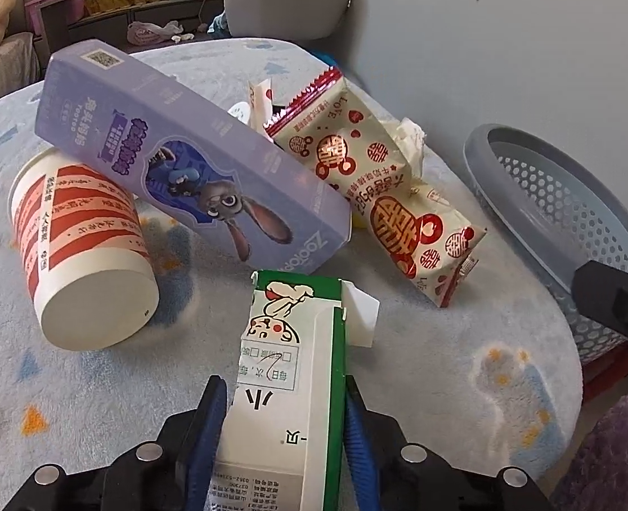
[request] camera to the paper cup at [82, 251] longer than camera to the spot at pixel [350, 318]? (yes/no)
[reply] no
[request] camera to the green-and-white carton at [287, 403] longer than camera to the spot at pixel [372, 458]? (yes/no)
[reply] yes
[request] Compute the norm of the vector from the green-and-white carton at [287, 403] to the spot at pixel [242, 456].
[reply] approx 2.2 centimetres
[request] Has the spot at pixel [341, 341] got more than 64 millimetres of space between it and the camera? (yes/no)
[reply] yes
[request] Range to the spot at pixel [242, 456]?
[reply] 8.6 centimetres or so.
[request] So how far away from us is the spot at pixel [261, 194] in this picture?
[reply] The spot at pixel [261, 194] sits about 13.2 centimetres away.
